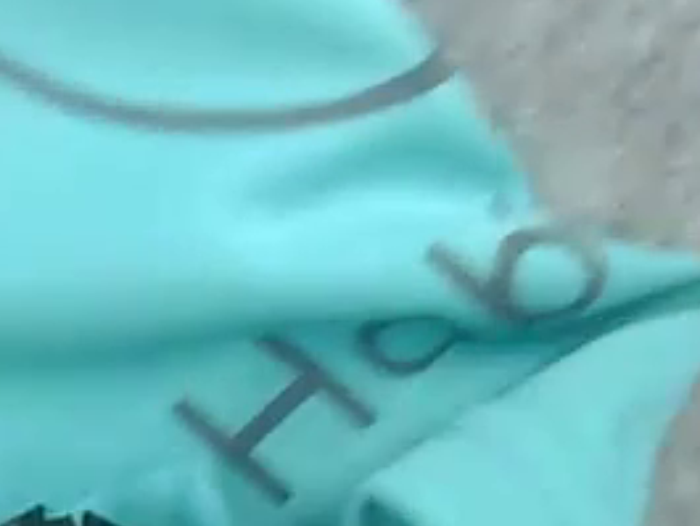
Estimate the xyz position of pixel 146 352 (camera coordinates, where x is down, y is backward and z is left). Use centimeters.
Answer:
(1.1, -14.1, 2.4)

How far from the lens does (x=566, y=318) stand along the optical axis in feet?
0.489

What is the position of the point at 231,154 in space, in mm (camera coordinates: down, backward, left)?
(-13, -142, 14)

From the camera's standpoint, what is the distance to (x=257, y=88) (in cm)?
14.2

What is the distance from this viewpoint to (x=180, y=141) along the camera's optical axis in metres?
0.141

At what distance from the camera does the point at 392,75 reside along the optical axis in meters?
0.145

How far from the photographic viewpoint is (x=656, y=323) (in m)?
0.149

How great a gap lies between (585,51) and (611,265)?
0.097 feet

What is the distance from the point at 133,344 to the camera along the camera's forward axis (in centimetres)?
14.0

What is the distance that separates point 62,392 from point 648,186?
0.081 metres

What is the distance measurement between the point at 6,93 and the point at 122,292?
0.027 metres

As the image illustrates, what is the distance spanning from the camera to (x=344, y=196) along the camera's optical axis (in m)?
0.144

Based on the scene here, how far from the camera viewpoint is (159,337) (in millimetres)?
141

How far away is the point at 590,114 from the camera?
0.162 meters

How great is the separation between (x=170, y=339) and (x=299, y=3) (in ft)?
0.135

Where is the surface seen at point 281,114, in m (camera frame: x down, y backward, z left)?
(-0.017, -0.143, 0.008)
